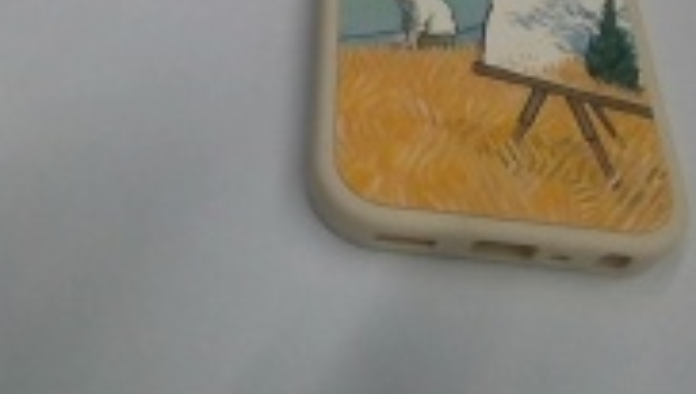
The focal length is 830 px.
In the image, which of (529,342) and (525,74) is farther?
(525,74)

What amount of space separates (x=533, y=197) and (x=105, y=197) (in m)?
0.093

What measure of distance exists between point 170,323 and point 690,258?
0.383ft

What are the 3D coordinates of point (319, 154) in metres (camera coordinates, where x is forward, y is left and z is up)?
(0.184, 0.007, 0.009)

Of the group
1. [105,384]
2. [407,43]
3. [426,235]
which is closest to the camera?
[105,384]

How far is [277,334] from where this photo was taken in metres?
0.171

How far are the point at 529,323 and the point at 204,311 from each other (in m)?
0.068

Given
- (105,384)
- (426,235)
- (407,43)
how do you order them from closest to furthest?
(105,384) → (426,235) → (407,43)

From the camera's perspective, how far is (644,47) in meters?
0.212

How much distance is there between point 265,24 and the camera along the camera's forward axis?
0.211 metres

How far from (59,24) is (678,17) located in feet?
0.550

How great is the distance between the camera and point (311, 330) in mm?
173

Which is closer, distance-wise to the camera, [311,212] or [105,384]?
[105,384]

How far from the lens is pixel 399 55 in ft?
0.653

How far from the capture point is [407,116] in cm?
19.0

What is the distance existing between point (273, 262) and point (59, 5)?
3.47 inches

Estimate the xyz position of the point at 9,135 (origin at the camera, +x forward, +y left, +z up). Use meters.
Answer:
(0.182, 0.077, 0.014)

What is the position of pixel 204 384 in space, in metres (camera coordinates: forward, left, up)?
(0.163, 0.028, -0.036)

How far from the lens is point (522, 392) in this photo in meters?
0.175

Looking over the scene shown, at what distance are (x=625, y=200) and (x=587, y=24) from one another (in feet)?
0.167

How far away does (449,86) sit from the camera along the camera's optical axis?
0.645ft

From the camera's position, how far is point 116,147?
0.186 metres
